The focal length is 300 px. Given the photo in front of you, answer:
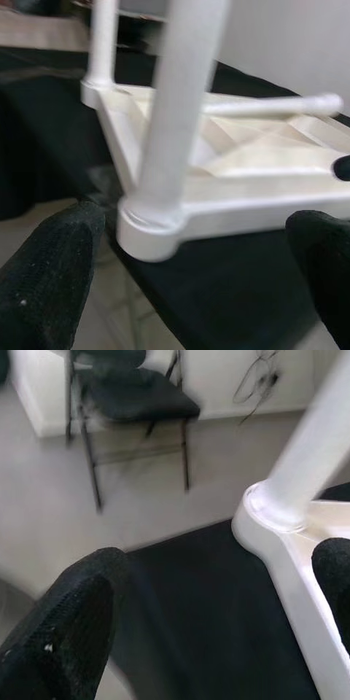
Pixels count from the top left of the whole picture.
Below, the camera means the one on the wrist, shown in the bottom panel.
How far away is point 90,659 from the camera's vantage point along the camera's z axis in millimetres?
77

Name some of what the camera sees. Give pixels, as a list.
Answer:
- black folding chair (128, 400)

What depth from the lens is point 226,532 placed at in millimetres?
335

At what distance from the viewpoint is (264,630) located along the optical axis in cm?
26.2

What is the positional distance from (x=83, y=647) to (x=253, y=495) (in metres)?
0.257

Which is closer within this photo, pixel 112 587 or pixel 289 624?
pixel 112 587

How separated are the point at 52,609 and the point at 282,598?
253 mm

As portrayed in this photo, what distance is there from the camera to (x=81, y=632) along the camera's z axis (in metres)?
0.073

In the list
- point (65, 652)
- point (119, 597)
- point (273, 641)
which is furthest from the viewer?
point (273, 641)

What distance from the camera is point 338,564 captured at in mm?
84

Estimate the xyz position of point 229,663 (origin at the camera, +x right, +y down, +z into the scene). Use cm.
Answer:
(4.5, 11.3, 24.0)

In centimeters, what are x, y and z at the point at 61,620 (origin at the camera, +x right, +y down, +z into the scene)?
(-2.5, 2.1, 6.7)

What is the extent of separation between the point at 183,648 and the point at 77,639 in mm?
192

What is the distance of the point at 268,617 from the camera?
271 mm

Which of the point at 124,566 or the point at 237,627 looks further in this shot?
the point at 237,627

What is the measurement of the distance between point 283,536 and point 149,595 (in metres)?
0.138

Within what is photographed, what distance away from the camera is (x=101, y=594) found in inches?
3.22

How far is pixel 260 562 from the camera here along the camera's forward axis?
31.3cm
